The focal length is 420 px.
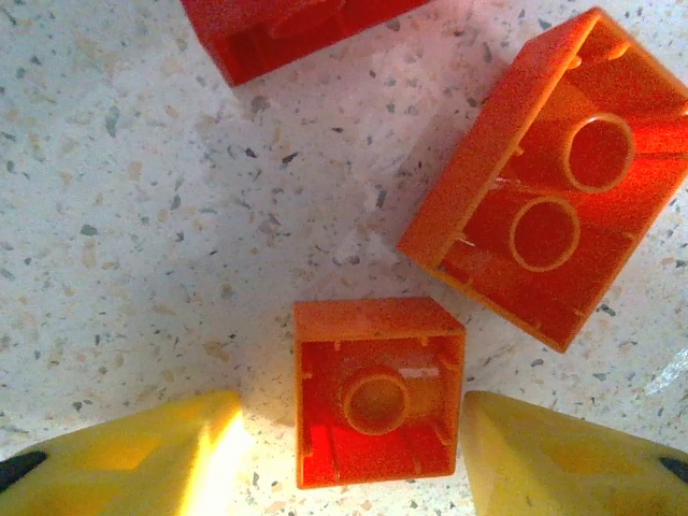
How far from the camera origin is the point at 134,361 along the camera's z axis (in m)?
0.087

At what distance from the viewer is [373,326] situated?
79 millimetres

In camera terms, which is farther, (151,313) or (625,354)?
(625,354)

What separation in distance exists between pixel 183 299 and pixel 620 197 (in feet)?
0.287

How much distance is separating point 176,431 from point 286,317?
30 millimetres

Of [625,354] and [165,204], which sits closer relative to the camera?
[165,204]

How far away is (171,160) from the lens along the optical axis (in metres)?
0.080

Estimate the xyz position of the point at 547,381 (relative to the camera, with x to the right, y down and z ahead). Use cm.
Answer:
(5.1, 3.1, 10.4)

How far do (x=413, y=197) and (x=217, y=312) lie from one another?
48mm

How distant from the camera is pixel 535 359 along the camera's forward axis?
0.102 meters

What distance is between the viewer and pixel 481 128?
0.261ft

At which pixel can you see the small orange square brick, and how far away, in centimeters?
(376,403), 8.0 centimeters

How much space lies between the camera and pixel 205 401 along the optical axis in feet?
0.270

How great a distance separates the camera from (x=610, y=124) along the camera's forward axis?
0.226 feet

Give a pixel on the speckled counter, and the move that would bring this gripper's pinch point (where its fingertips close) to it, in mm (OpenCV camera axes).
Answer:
(140, 215), offset (-41, -42, -12)

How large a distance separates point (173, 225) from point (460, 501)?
0.098 meters

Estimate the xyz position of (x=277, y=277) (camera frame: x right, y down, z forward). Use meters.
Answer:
(-0.014, 0.004, 0.088)

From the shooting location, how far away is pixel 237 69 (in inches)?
2.93
